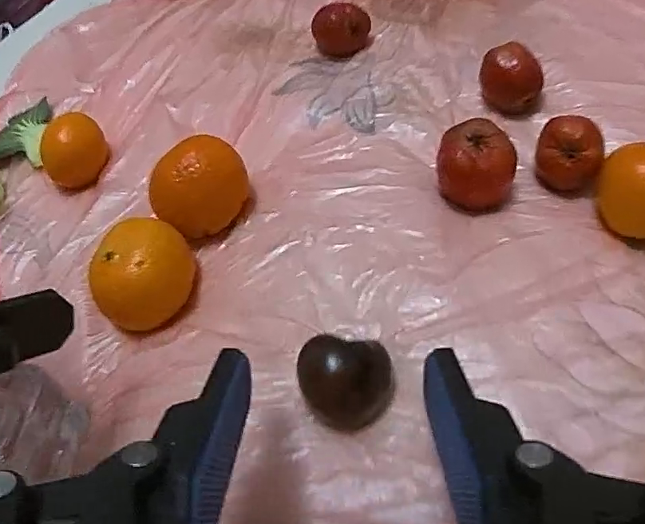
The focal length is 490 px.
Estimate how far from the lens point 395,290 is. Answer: 16.7 cm
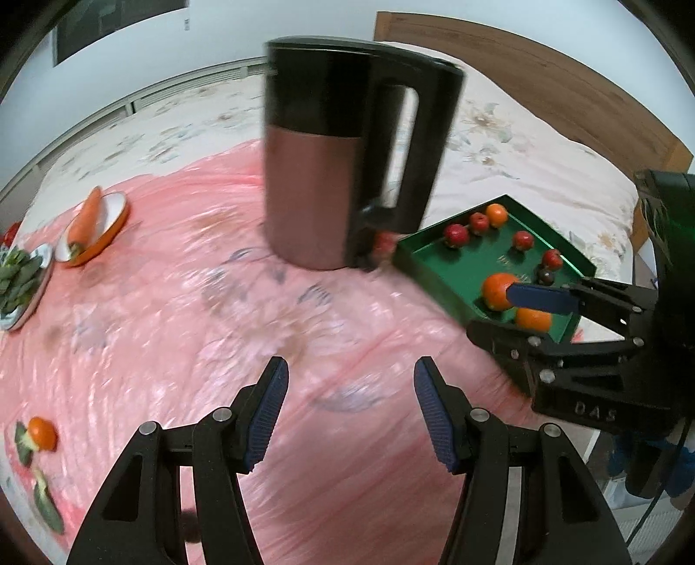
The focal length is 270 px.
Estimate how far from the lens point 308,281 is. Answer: 27.8 cm
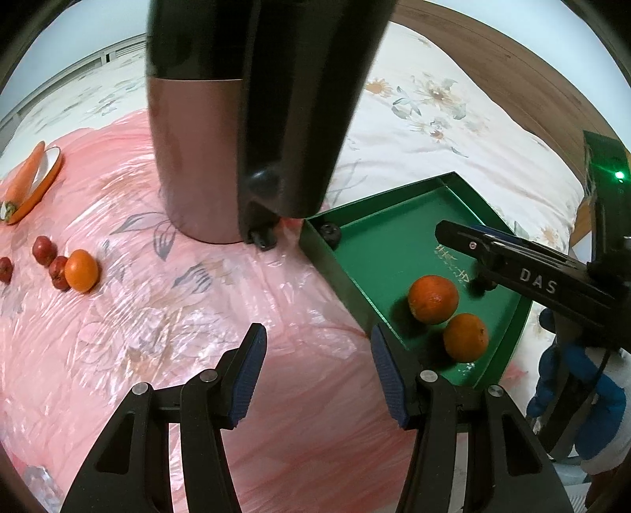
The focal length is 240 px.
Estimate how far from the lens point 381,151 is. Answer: 33.6 cm
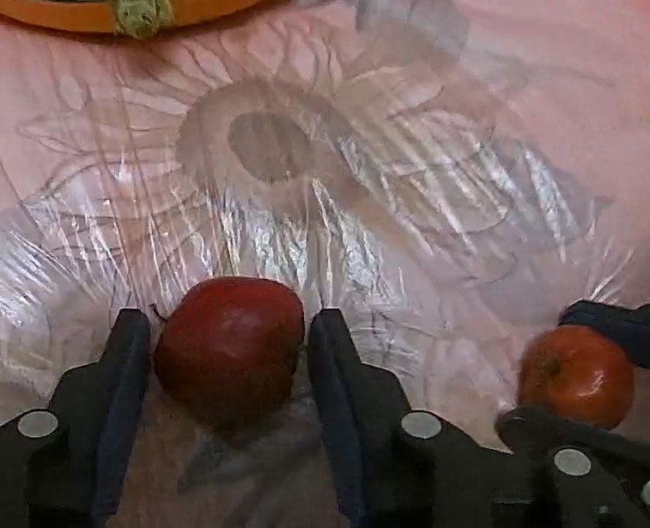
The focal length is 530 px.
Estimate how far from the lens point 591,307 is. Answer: 13.9 cm
